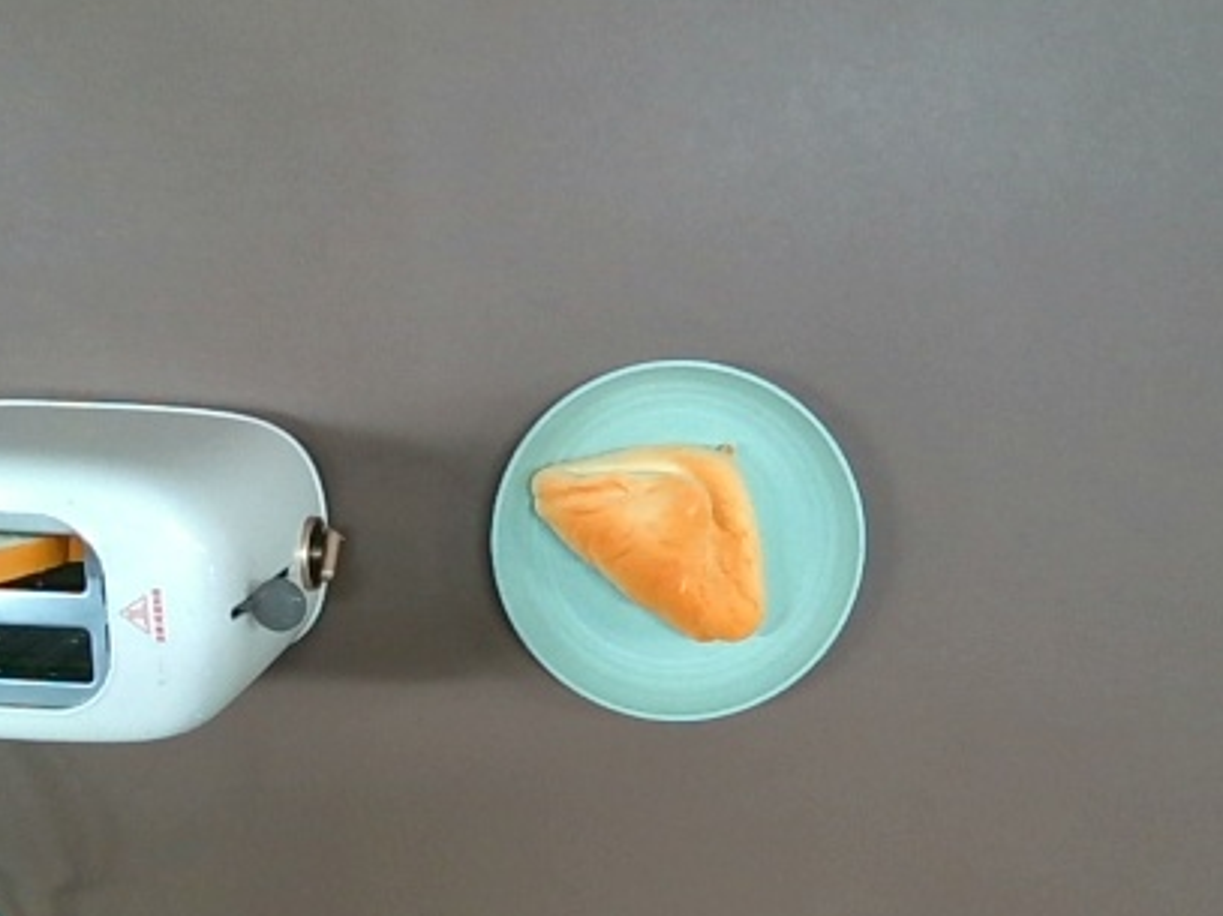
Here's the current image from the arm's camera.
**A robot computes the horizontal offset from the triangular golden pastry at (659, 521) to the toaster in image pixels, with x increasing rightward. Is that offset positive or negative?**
negative

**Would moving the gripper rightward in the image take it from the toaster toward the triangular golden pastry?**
yes

